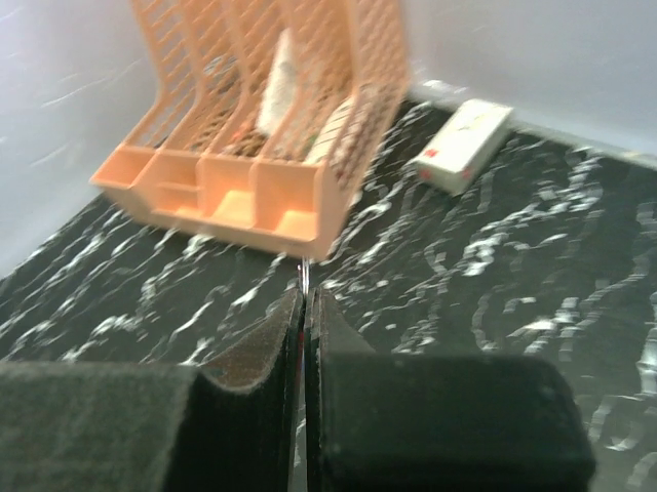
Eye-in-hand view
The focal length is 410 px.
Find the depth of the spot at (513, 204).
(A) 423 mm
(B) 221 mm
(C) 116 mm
A
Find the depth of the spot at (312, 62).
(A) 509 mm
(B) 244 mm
A
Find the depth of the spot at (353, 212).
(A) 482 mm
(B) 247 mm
A
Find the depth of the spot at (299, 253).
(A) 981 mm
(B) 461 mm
B
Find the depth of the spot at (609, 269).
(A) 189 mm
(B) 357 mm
B
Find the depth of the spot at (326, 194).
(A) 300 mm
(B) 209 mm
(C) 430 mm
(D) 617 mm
C
